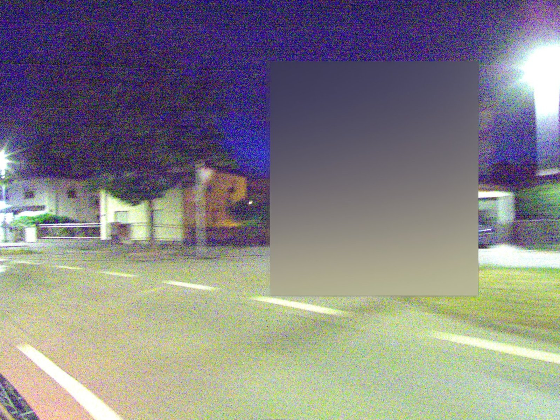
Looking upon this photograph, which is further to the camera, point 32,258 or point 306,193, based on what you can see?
point 306,193

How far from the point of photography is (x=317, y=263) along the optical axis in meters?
10.2

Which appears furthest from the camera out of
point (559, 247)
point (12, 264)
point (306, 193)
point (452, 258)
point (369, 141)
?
point (306, 193)

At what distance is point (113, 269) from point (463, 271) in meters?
9.25

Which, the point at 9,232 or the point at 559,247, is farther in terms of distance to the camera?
the point at 9,232

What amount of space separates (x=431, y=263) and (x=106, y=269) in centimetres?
926

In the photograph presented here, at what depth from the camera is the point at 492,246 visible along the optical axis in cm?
1347

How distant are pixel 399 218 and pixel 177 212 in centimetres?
1823

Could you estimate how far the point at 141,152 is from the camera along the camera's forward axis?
14.8 metres

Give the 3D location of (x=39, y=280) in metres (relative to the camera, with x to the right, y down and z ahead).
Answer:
(-5.98, 1.70, 8.63)

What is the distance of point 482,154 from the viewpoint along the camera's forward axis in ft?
24.5

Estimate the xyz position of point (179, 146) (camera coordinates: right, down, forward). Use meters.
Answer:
(-4.83, -2.95, 16.64)

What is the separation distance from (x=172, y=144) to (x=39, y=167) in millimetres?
27077

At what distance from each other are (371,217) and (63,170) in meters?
33.8

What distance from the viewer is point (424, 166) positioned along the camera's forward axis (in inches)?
686

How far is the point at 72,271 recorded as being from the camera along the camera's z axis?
10.0 m

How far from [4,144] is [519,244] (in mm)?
25720

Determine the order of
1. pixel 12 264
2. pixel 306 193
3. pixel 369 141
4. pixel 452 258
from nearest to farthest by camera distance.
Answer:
pixel 452 258 → pixel 12 264 → pixel 369 141 → pixel 306 193

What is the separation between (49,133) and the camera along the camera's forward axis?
14.5m

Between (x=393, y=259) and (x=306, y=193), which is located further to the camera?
(x=306, y=193)

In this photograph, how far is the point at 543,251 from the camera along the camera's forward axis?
11175 millimetres

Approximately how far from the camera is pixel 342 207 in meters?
19.5

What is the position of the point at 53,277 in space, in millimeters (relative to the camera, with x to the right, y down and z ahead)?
(-5937, 1710, 9091)
